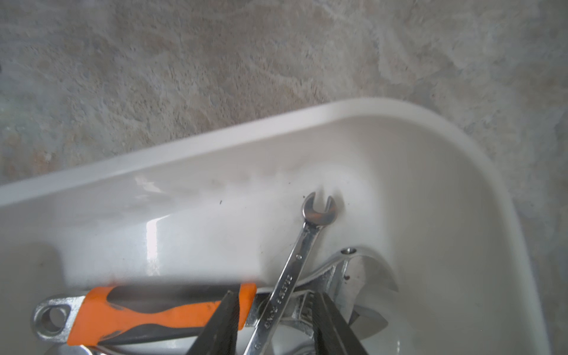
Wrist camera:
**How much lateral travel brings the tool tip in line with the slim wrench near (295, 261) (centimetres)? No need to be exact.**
right: 1 centimeter

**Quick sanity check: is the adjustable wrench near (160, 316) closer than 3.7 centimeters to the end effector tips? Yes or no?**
no

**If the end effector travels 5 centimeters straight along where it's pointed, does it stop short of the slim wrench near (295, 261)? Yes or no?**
no

